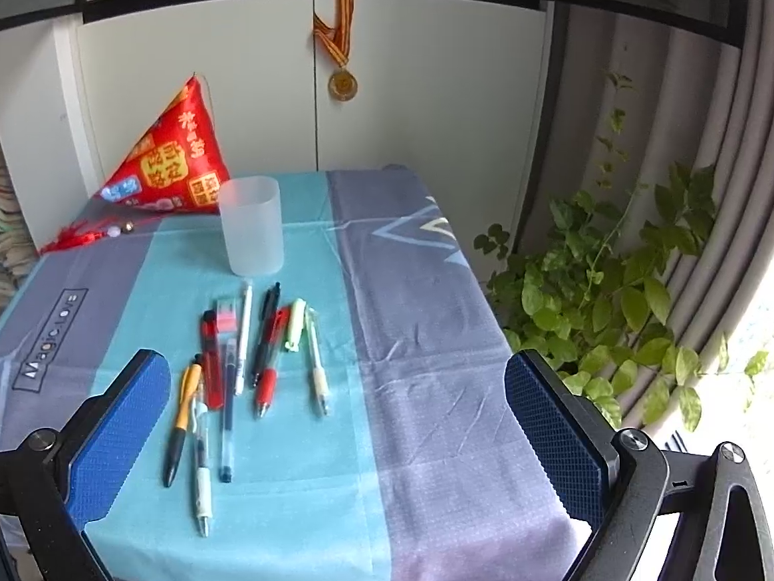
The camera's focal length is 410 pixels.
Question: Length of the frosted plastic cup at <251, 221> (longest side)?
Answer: 11.6 cm

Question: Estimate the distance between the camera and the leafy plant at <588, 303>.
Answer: 59.2 cm

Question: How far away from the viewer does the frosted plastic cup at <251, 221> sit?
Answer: 42.8 cm

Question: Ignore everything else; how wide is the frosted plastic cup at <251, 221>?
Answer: 6.4 cm

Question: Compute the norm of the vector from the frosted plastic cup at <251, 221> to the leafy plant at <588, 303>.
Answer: 55.3 cm

